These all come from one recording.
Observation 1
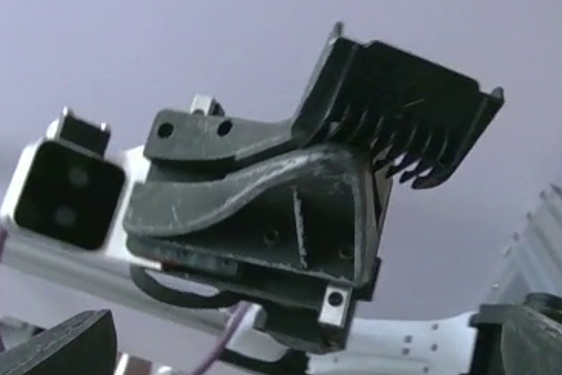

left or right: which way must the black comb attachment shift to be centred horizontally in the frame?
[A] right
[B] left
[B] left
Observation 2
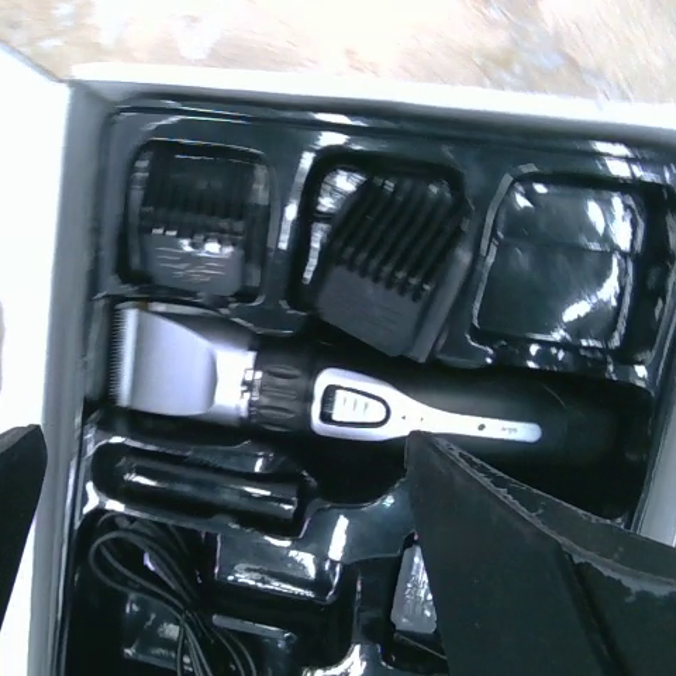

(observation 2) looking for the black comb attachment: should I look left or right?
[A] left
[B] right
[A] left
